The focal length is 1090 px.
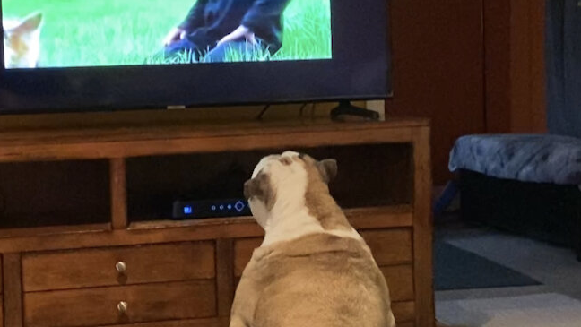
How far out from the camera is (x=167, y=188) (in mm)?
3184

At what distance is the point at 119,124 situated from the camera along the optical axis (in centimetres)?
313

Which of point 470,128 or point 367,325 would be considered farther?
point 470,128

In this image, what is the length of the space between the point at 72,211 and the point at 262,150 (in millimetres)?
557

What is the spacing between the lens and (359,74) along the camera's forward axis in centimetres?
307

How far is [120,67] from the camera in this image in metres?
2.93

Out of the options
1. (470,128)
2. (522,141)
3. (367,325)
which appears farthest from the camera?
(470,128)

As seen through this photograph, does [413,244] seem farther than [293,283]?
Yes

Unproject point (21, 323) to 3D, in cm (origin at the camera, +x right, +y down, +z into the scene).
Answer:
(-67, 40, 271)

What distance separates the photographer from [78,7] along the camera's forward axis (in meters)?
2.89

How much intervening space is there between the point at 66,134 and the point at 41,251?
296 mm

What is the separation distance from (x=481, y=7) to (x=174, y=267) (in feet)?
12.2

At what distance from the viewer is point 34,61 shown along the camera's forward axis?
9.41 feet

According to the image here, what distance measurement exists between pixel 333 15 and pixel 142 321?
0.98 meters

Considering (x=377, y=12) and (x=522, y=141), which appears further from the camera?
(x=522, y=141)

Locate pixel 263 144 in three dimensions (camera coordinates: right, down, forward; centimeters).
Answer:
(-7, -5, 279)

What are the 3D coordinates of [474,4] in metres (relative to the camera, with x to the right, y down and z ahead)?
(1.03, -0.89, 6.11)

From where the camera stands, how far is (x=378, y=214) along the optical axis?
9.47 feet

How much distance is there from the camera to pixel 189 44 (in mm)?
2967

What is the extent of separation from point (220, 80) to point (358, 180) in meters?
0.56

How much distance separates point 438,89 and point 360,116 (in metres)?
3.10

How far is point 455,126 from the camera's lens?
242 inches

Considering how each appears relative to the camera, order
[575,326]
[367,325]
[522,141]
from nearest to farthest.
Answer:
1. [367,325]
2. [575,326]
3. [522,141]
